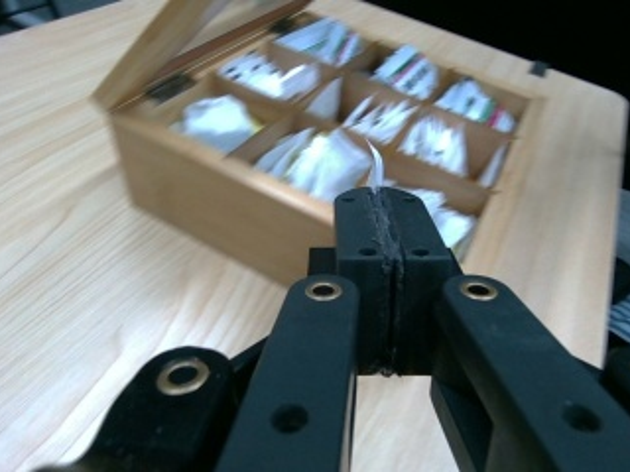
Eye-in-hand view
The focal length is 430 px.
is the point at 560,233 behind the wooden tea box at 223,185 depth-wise Yes.
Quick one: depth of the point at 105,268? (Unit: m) About 0.271 m.
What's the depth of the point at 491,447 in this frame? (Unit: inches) About 2.3 in from the camera.
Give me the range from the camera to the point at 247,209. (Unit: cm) Estimated at 24.2 cm.
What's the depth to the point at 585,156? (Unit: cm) About 41.6 cm.
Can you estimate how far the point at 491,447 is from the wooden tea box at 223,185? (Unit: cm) They're about 20.4 cm apart.
